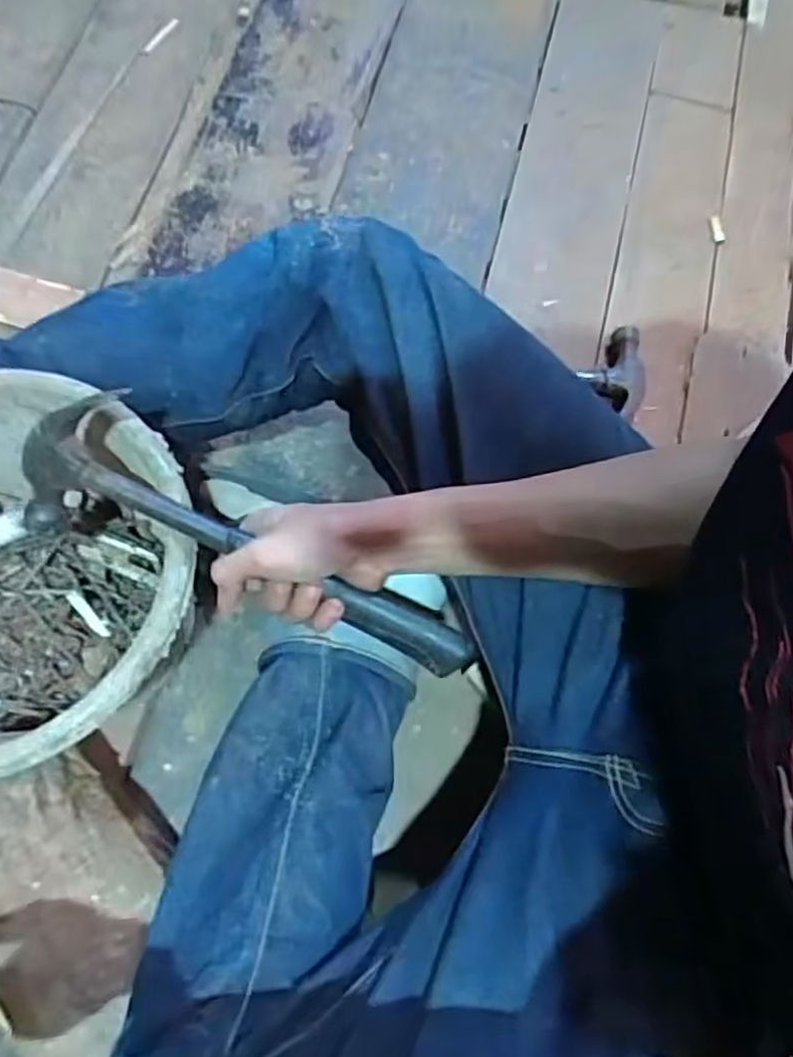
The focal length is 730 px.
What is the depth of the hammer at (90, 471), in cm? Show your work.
Edge pixels: (28, 479), (468, 641)
Real span across the line of sight ≈ 31.3 cm
Span in the image = √((468 - 28)² + (641 - 479)²) = 469 px
Distance from the camera = focal length · real span / span in the image = 730 · 31.3 / 469 = 48.7 cm
